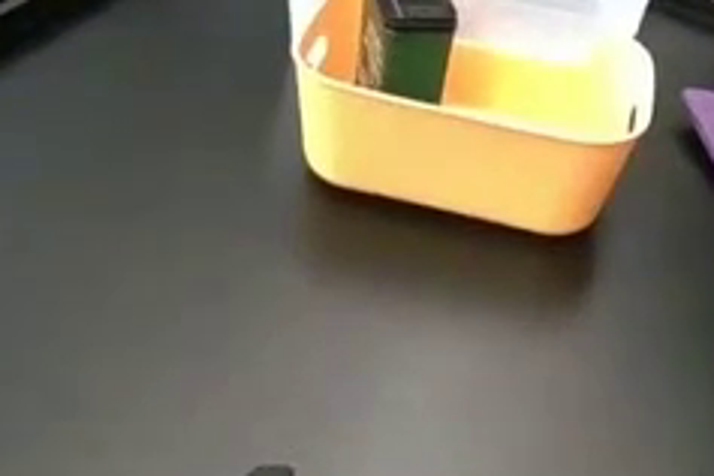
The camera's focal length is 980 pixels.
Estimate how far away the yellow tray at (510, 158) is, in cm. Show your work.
Physical size ≈ 13.6 cm
Opposite edges: (299, 80), (630, 145)
Apparent size = √((630 − 299)² + (145 − 80)²) = 337 px
Distance from the camera = focal length × physical size ÷ apparent size = 980 × 13.6 ÷ 337 = 39.5 cm
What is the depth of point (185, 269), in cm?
39.9
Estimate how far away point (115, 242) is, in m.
0.41
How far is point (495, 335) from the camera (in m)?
0.40
